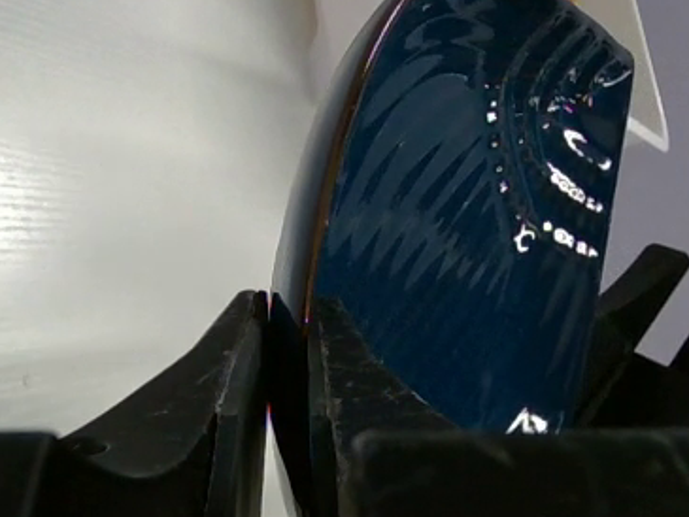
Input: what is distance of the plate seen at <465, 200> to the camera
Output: 18.7 centimeters
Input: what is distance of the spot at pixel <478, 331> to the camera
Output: 19.3 centimeters
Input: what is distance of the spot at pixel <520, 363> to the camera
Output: 20.7 centimeters
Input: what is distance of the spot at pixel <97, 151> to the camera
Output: 35.1 centimeters
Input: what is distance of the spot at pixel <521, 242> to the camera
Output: 20.4 centimeters
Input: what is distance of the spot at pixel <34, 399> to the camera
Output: 29.9 centimeters
